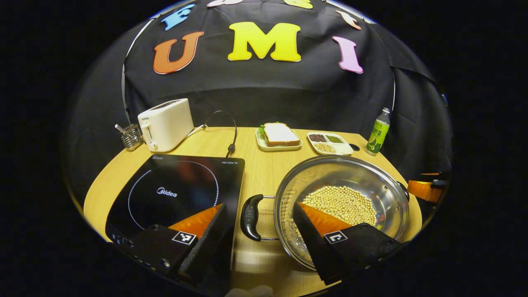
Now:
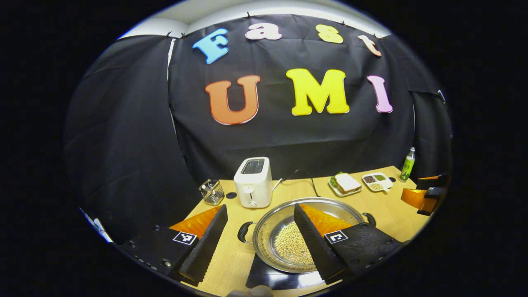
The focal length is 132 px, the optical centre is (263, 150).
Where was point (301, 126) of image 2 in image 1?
[238, 71]
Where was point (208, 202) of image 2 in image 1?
[126, 148]
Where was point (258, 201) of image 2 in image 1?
[158, 142]
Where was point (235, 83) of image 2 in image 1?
[180, 40]
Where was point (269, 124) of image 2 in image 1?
[202, 70]
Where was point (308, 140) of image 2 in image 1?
[241, 86]
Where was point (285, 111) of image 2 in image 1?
[221, 57]
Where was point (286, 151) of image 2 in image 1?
[217, 96]
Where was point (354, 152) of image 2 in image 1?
[303, 106]
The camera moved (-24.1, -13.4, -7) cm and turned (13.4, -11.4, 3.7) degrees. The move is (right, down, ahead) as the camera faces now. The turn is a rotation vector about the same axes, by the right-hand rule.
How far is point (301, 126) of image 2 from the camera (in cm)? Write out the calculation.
Same point in image 1: (238, 71)
Lens distortion: too large to triangulate
Depth ≈ 65.8 cm
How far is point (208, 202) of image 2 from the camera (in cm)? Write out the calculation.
Same point in image 1: (126, 148)
Lens distortion: too large to triangulate
Depth ≈ 47.2 cm
